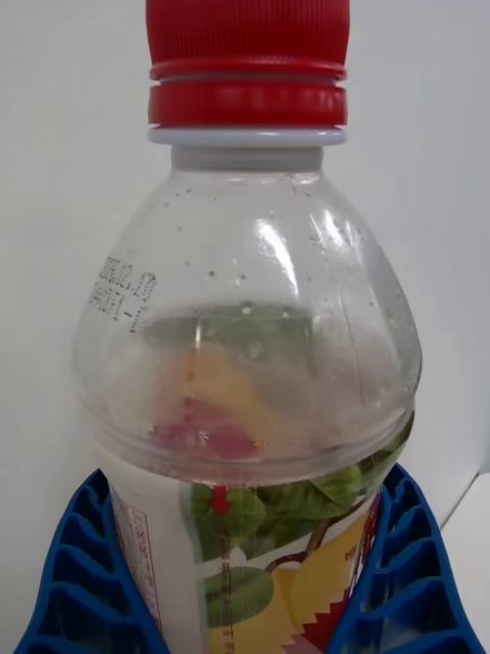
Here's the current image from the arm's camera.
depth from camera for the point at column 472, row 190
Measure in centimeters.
39.5 cm
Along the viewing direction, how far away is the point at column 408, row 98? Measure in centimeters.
29.5 cm
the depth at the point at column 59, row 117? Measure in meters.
0.151 m
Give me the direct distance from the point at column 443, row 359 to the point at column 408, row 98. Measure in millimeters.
259 mm
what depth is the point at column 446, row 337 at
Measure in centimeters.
43.6 cm
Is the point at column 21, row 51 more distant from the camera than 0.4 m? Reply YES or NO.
NO
